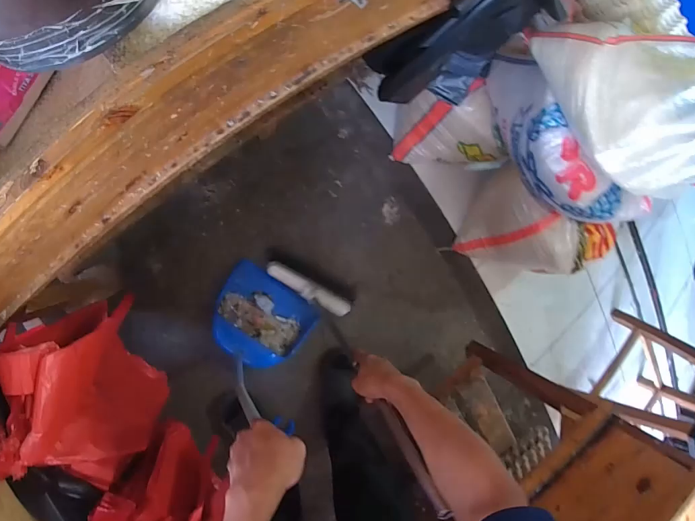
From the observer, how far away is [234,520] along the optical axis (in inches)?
12.52

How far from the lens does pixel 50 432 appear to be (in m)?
0.429

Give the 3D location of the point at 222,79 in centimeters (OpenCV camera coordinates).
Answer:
(-12.3, -18.9, 38.3)

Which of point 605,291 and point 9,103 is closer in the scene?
point 9,103

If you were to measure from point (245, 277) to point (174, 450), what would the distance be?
0.547 m

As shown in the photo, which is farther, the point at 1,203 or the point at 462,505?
the point at 462,505

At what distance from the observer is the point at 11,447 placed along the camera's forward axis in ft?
1.178

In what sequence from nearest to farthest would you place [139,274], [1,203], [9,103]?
[1,203]
[9,103]
[139,274]

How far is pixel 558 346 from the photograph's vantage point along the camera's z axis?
1257 millimetres

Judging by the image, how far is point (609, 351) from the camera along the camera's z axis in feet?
4.302

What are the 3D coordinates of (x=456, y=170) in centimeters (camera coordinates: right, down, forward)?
(31.3, -25.4, 112.7)

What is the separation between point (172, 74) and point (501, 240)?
3.116ft

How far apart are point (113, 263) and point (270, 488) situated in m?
0.889

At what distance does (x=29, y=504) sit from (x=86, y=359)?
25.5cm

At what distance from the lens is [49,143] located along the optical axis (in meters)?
0.241

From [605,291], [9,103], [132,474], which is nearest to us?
[9,103]

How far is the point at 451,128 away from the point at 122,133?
0.813 m

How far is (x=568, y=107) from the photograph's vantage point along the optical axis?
63.3 cm

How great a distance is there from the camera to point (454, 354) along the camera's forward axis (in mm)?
1214

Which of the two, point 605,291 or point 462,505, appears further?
point 605,291

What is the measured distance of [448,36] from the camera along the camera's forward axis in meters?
0.659

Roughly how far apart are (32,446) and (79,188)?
36.5cm

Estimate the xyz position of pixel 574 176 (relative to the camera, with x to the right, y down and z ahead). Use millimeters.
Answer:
(436, -160, 694)
